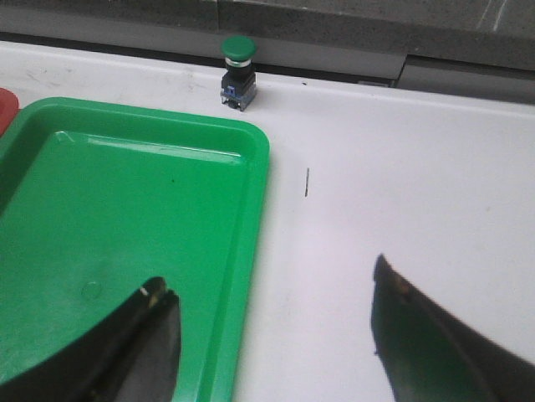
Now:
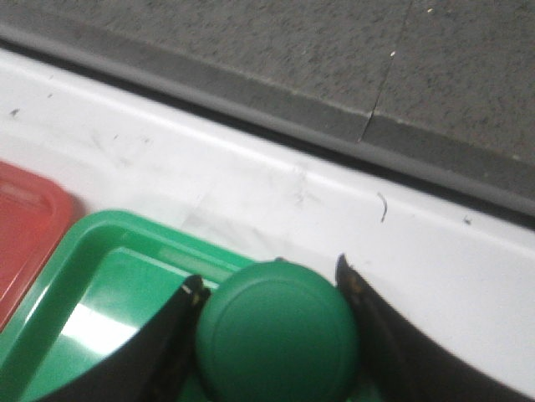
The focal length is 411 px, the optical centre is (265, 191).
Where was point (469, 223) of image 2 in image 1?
[305, 84]
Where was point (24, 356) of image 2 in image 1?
out of view
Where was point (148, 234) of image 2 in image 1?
[79, 105]
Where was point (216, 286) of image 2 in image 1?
[137, 138]
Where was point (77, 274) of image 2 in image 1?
[29, 142]
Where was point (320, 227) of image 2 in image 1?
[207, 100]
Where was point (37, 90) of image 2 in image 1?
out of view
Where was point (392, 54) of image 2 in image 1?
out of view
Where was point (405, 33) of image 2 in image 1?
out of view
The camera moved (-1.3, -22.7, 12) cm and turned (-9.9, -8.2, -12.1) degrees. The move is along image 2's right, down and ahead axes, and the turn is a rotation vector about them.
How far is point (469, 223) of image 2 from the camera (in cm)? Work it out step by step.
In image 1: (305, 84)
Lens distortion: small
Corrected for the turn = (305, 84) rotated by (9.9, 8.2, 12.1) degrees = (402, 18)
Shift in y = 18 - 223 = -205 px
Pixels from centre = 18 - 191 = -173 px
Depth = (focal length × move down - pixels from centre × move ahead) / shift = (411 × (-22.7) - (-173) × 12) / (-205) = (-9329.7 - (-2076)) / (-205) = -7253.7 / (-205) = 35.4 cm
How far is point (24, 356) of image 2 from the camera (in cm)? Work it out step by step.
In image 1: out of view, so can't triangulate
Depth by eye ≈ 28.6 cm
